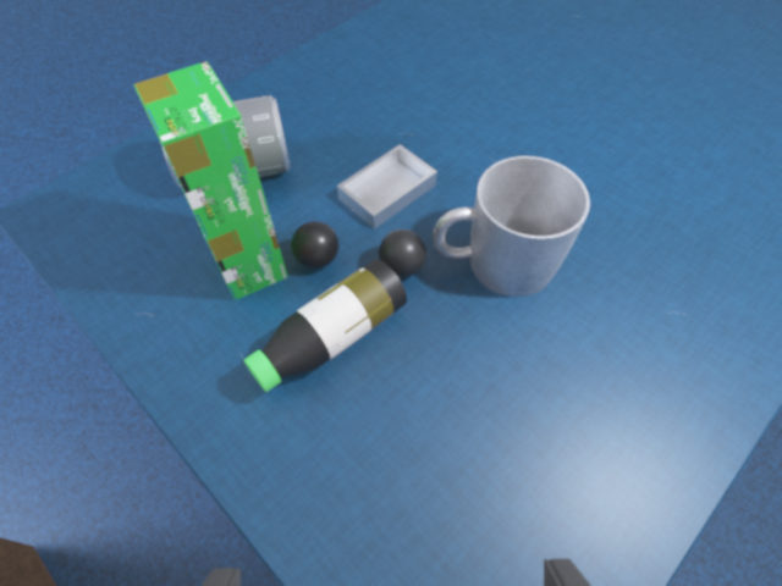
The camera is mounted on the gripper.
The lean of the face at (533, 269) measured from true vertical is 3°.
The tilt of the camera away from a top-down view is 33°.
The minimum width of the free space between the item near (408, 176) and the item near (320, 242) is 4.2 centimetres.
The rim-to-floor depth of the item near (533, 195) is 8.6 centimetres.
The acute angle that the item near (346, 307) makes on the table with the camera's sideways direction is 40°.
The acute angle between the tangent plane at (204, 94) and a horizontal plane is 0°.
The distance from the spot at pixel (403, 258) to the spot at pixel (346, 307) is 7.2 centimetres.
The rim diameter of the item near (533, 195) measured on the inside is 8.3 centimetres.
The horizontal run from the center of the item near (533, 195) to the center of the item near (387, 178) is 14.6 centimetres.
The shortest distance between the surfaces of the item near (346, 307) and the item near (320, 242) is 3.0 centimetres.
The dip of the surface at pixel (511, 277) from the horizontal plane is 85°.
